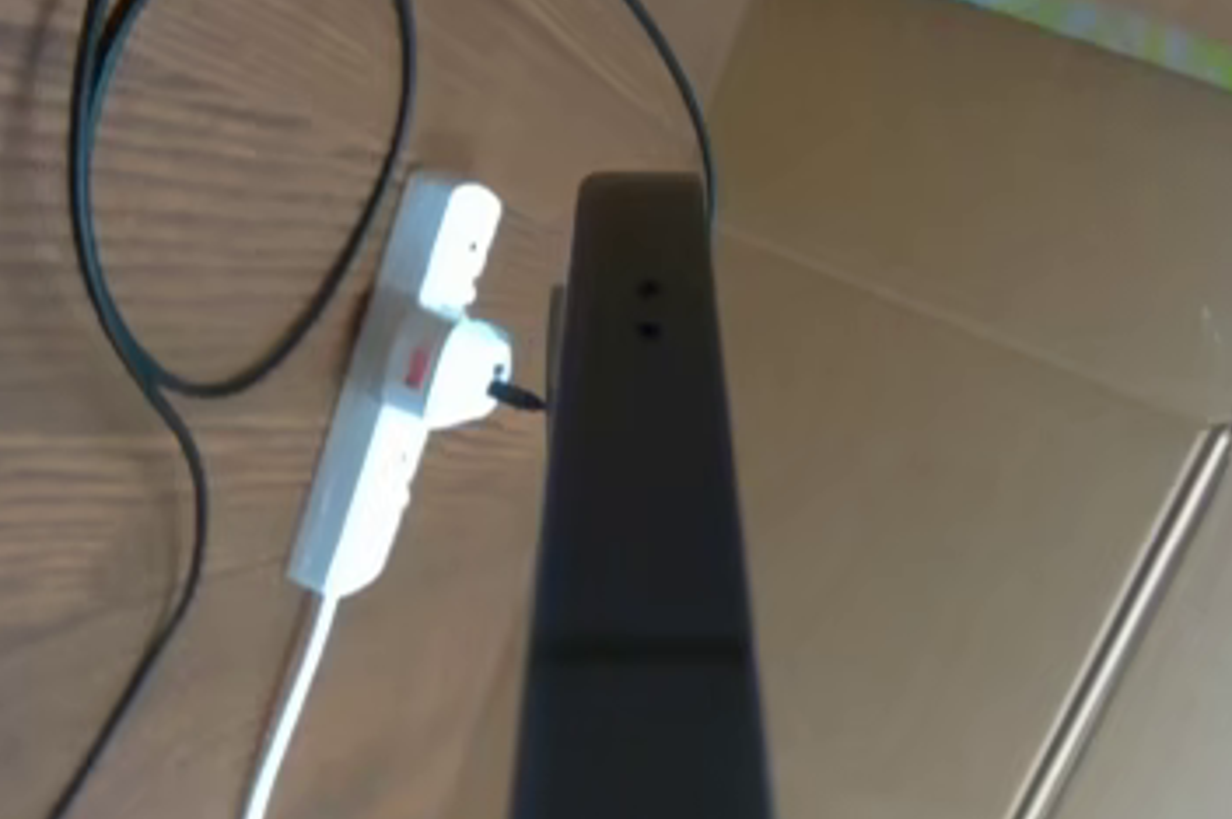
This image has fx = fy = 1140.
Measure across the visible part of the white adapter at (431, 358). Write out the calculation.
Physical span ≈ 20.1 cm
Edge pixels: (359, 585), (485, 191)
Span in pixels = √((485 - 359)² + (585 - 191)²) = 414 px
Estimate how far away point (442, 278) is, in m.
0.52
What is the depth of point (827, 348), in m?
0.89
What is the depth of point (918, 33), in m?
0.86
